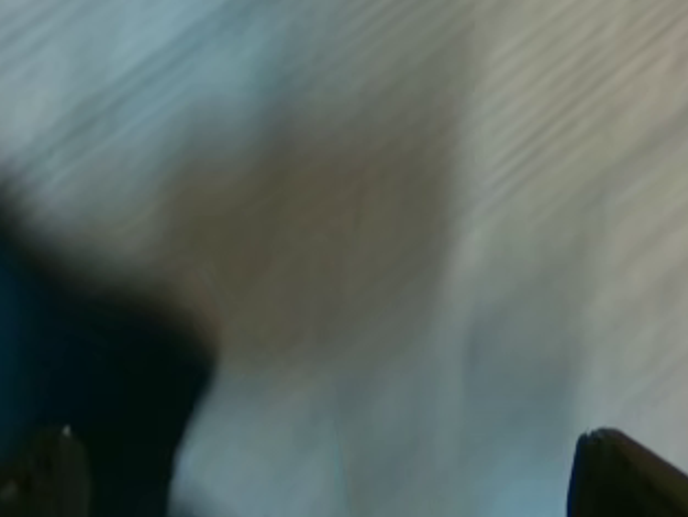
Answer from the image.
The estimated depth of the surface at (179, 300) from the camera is 0.163 meters.
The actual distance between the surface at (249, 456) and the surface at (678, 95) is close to 0.133 meters.
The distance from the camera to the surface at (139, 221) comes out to 0.159 meters.
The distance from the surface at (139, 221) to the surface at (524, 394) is 0.100 meters.
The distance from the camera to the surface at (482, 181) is 0.167 meters.
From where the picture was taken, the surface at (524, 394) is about 0.177 meters away.
